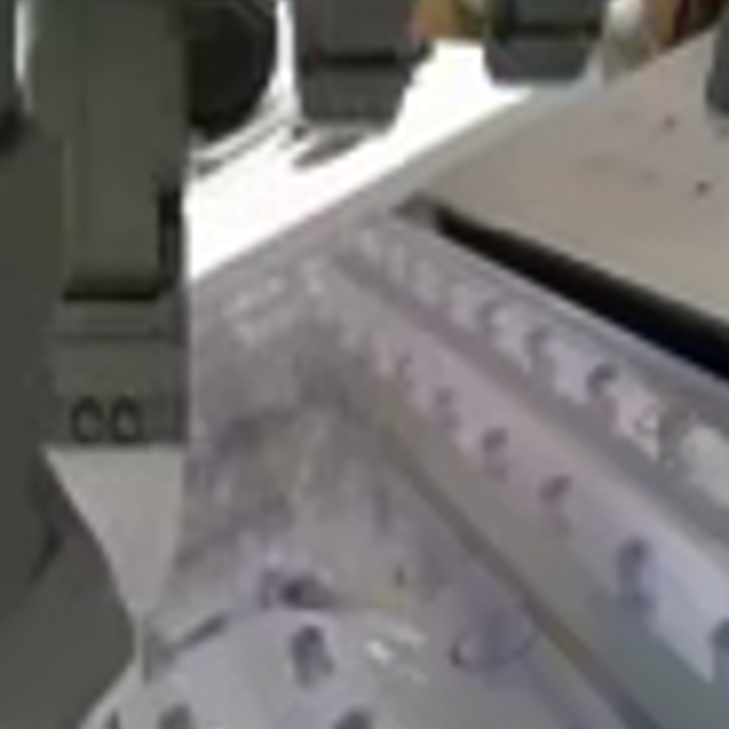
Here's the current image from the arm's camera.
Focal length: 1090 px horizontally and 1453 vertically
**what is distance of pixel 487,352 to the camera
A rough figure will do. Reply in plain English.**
It's about 10 in away.

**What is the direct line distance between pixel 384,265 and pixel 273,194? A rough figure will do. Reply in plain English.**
16 in

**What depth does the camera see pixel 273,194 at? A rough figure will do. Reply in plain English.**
Roughly 29 in.

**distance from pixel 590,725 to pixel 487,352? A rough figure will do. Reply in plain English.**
Best guess: 4 in.

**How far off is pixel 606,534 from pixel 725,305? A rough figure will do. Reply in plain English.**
About 3 in, straight-line.

